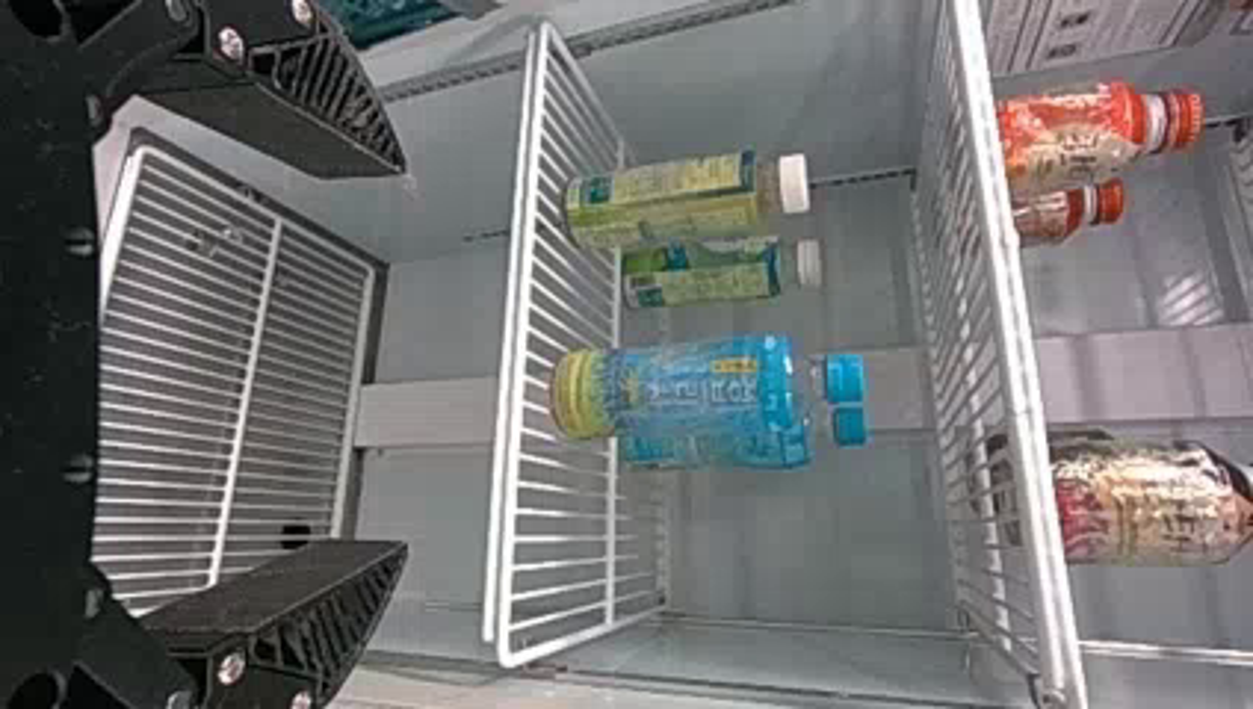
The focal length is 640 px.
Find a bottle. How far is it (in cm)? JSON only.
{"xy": [698, 199], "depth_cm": 45.2}
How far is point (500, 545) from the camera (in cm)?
37.6
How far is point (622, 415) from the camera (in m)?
0.43
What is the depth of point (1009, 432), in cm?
30.9
